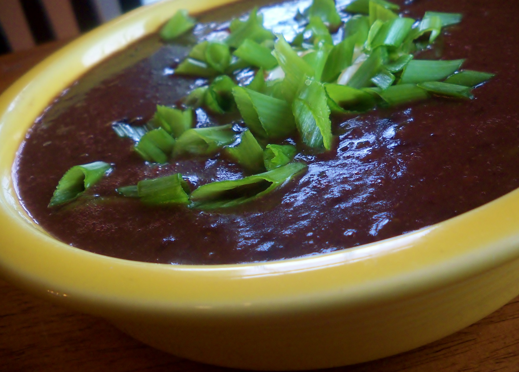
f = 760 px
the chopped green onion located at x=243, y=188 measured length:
0.026 metres
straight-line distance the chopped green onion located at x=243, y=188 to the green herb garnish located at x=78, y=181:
0.042 metres
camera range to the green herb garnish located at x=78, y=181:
0.182 metres
